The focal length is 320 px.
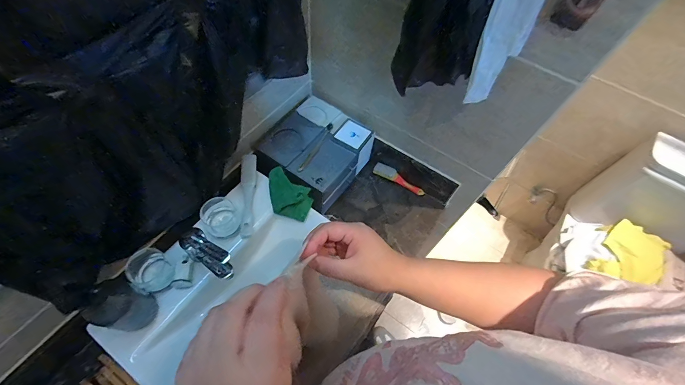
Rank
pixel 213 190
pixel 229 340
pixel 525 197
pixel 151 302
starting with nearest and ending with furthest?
pixel 229 340
pixel 151 302
pixel 213 190
pixel 525 197

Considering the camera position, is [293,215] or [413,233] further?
[413,233]

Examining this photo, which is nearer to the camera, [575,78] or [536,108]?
[575,78]

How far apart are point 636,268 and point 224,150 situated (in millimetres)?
1241

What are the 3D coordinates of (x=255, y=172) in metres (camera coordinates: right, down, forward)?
(-0.214, -0.050, 0.776)

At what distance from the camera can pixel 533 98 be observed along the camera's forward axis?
599 millimetres

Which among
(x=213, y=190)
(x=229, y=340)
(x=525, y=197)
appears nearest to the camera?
(x=229, y=340)

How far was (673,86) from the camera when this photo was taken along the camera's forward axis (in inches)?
37.55

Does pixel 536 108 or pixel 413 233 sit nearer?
pixel 536 108

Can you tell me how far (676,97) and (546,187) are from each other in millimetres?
557

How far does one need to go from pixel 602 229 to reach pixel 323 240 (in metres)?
1.184

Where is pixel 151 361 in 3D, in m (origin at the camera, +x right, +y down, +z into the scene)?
(-0.347, 0.307, 0.572)

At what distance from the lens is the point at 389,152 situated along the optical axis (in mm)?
924

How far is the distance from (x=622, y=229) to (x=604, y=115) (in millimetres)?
396

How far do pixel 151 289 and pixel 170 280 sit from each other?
0.112 feet

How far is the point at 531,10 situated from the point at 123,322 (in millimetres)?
824

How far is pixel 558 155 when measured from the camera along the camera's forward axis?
129.8 centimetres

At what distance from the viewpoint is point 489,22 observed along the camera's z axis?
48.1 cm

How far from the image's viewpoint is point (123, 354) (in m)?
0.571

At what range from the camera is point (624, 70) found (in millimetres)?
1015

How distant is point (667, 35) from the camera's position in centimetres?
88.3

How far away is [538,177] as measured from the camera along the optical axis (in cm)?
142.5

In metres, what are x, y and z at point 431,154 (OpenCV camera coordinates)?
(0.237, -0.101, 0.844)
